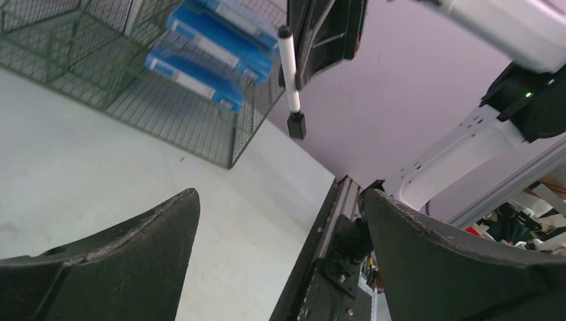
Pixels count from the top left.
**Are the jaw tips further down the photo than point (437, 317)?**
No.

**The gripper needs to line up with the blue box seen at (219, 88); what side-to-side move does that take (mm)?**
Probably 106 mm to the left.

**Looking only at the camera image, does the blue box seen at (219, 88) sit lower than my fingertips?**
No.

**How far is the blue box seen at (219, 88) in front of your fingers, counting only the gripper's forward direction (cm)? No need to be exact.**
Estimated 32 cm.

